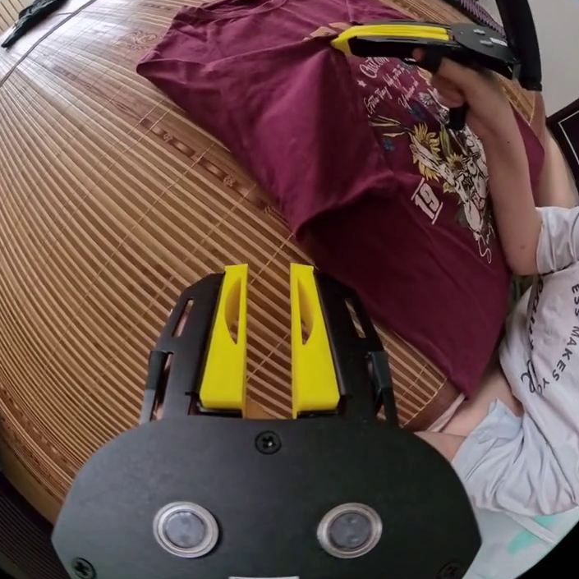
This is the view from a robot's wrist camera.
distance camera to point (82, 222) (centimeters): 23.3
closest between point (68, 336) and point (434, 365): point (68, 336)
distance from point (434, 365) to point (78, 230) (centimeters): 59.8
distance from camera to point (346, 205) (centimeters): 28.9
range to point (420, 287) (centimeters): 32.2
viewer distance to point (78, 230) (centimeters): 23.3
point (152, 324) camera range (centimeters): 25.9
